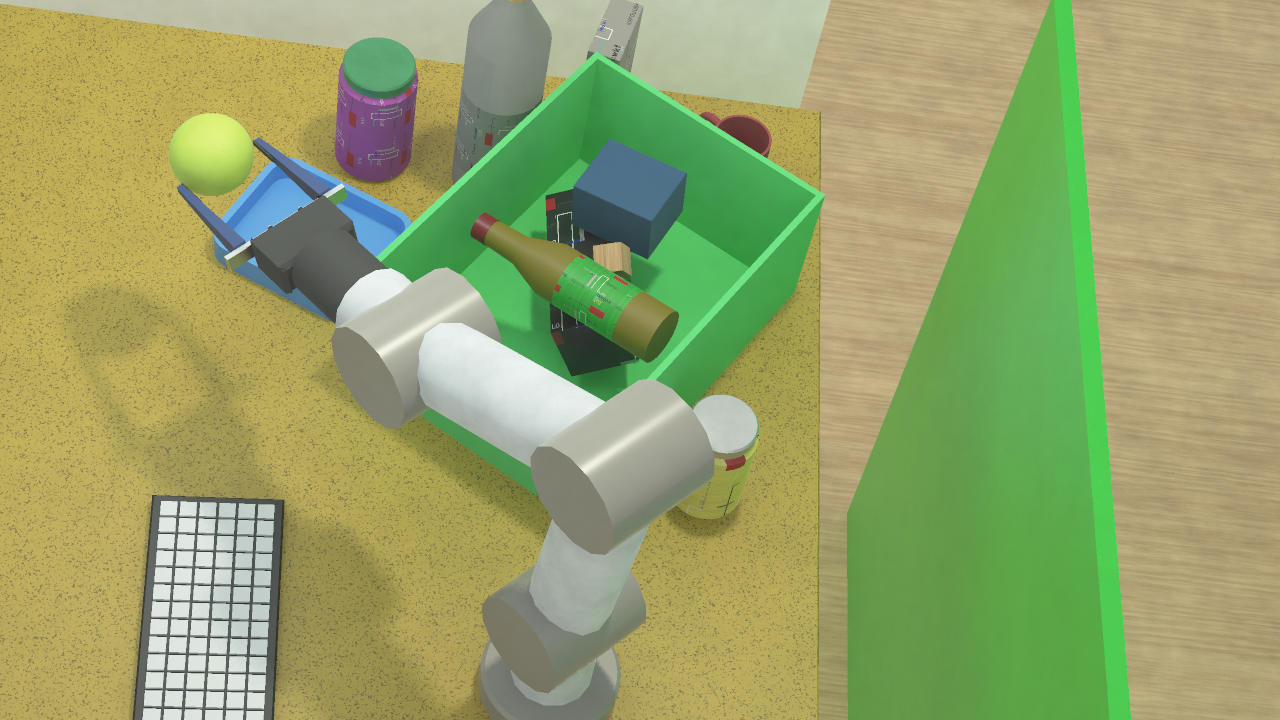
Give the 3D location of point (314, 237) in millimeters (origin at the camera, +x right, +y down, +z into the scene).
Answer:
(-296, -112, 2144)

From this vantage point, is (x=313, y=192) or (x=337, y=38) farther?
(x=337, y=38)

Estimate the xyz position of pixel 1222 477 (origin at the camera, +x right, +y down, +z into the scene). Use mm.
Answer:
(901, 182, 3640)

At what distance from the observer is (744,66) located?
2982 millimetres

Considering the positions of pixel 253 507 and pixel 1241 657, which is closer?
pixel 253 507

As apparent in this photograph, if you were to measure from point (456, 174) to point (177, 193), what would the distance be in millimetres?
306

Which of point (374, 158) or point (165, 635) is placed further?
point (374, 158)

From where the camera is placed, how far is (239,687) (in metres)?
2.22

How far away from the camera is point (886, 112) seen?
3.99 m

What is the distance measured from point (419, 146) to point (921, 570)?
2.732ft

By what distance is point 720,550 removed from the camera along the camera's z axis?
7.888 ft

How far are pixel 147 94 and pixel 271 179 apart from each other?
191 mm

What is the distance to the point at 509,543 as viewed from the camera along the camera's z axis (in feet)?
7.79

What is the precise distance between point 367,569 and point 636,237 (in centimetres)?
44.6

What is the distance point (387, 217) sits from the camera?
2572 mm

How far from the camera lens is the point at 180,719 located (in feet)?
7.20

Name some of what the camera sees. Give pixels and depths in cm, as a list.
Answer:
- box (628,198): 244.1 cm
- keyboard (210,609): 226.9 cm

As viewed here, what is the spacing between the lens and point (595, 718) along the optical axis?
2.24m
